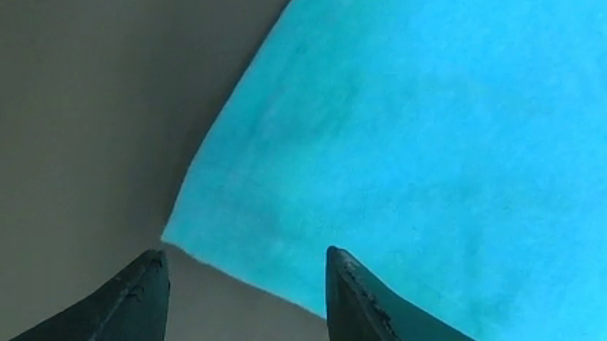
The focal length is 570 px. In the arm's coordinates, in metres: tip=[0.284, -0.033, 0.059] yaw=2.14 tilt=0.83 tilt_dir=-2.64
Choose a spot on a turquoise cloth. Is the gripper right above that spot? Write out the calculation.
Turquoise cloth: pixel (465, 109)
Where the gripper would land: (237, 242)
Offset right in the image ~ 0.075 m
Offset up in the image ~ 0.043 m
Image right, in the arm's axes = (cos(yaw), sin(yaw)) = (cos(2.14), sin(2.14)) = (-0.539, 0.842)
Image up, in the arm's axes = (-sin(yaw), cos(yaw)) = (-0.842, -0.539)
Move = offset right * image right + offset up * image up = 0.075 * (-0.539, 0.842) + 0.043 * (-0.842, -0.539) = (-0.077, 0.040) m
Target = tip + move = (0.284, -0.033) + (-0.077, 0.040) = (0.207, 0.007) m
Distance to move = sqrt((-0.077)**2 + 0.040**2) = 0.087 m
Lined up (within 0.02 m)? 0.087 >= 0.02, so no
